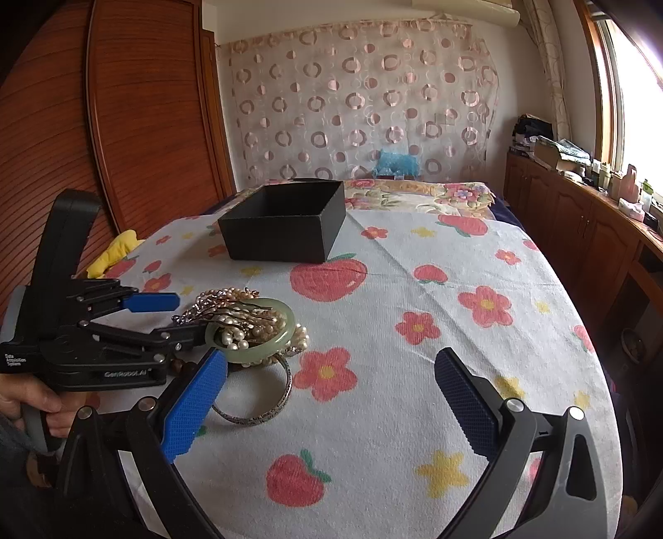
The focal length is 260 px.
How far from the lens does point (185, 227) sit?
1.428ft

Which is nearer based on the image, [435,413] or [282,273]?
[435,413]

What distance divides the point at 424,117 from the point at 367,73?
570 millimetres

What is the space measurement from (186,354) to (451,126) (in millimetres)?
2157

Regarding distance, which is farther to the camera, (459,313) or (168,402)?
(459,313)

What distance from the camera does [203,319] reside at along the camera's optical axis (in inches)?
7.54

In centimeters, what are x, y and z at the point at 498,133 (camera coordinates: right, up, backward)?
(136.1, 118.4, -147.9)

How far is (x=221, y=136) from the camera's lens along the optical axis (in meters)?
1.894

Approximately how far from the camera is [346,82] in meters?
1.564

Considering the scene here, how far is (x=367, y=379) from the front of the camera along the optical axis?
0.160 m

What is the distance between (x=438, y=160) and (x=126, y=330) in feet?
7.110

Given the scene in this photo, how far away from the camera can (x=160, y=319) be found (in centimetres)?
22.5

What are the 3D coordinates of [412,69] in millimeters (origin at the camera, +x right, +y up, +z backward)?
(627, 1607, -1383)

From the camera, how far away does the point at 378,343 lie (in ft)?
0.606

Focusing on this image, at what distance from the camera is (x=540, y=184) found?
3.800 feet

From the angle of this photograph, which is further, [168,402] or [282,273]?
[282,273]

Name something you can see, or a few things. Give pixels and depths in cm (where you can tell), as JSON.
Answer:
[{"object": "patterned curtain", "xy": [356, 108], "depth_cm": 168.6}, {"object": "wooden cabinet", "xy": [580, 224]}, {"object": "box", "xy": [286, 224], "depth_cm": 25.8}, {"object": "silver bangle", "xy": [265, 411]}]

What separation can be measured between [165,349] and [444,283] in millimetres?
240
